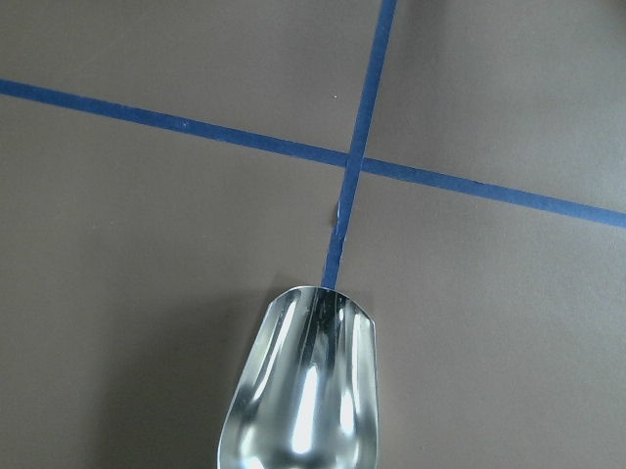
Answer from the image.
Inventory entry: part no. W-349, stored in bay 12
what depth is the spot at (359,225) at The camera is 31.2 centimetres from the spot at (359,225).
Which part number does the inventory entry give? W-349
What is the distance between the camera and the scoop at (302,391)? Roughly 28.6 centimetres from the viewpoint.
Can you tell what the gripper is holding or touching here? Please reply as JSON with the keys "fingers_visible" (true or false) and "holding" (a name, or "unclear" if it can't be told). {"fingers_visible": false, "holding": "unclear"}
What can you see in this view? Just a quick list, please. shiny metal scoop, grey tiled surface, blue lines
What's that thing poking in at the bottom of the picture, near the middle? It's a shiny, curved metal piece that looks like a scoop.
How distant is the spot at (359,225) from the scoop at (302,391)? 11.6 centimetres or so.
